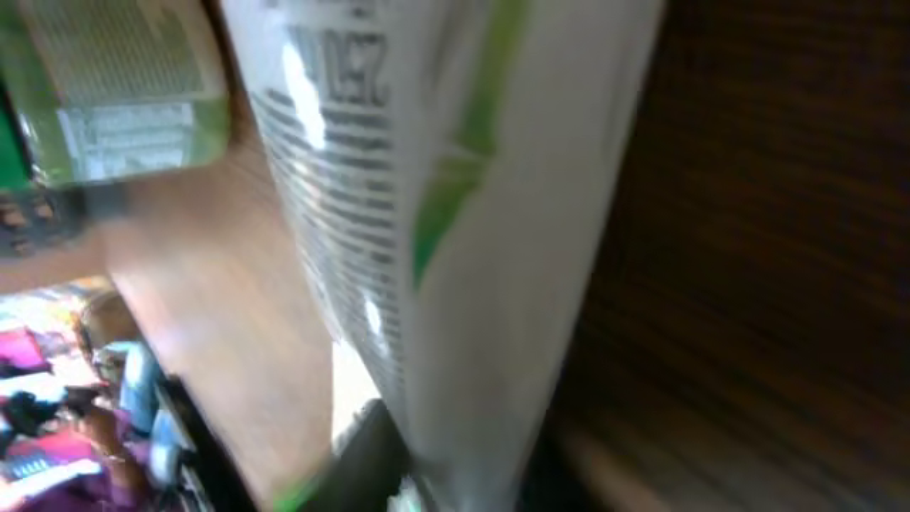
Prompt: lateral/vertical alignment correction for the tube at [469, 214]
Answer in m.
Response: Translate 0.00 m right and 0.05 m up.

